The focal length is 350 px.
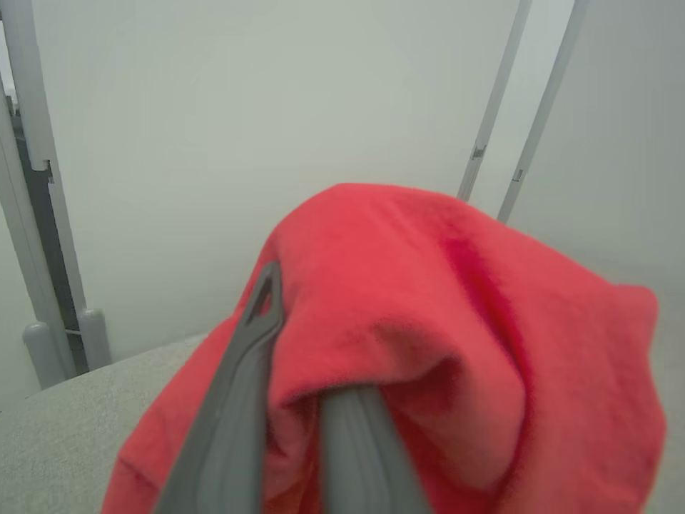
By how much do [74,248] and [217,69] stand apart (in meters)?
0.359

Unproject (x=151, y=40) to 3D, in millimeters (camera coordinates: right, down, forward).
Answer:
(-259, -297, 435)

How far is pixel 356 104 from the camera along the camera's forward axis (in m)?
0.723

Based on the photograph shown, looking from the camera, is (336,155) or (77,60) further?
(336,155)

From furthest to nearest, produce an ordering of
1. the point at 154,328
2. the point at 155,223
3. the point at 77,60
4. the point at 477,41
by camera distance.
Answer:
the point at 477,41
the point at 154,328
the point at 155,223
the point at 77,60

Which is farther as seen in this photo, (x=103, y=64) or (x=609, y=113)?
(x=609, y=113)

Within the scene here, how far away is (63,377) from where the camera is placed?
0.563 meters

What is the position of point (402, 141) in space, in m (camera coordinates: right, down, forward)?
(0.143, -0.282, 0.872)

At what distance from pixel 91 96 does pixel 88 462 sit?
0.439 metres

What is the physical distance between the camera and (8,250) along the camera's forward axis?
43.1cm

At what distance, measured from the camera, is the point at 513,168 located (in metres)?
1.050

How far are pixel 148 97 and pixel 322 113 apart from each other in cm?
32.4

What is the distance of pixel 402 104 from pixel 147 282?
2.187ft

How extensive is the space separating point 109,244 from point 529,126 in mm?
1042

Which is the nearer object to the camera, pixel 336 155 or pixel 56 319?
pixel 56 319

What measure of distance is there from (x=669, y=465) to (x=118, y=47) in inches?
29.86

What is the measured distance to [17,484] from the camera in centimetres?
22.4

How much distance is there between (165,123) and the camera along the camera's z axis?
0.499 metres

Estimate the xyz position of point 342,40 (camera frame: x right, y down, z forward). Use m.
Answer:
(-0.001, -0.394, 0.629)

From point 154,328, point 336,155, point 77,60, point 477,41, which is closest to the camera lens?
point 77,60

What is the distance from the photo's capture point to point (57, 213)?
0.454m

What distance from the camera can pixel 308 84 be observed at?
0.628 m

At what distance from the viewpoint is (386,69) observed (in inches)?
28.70
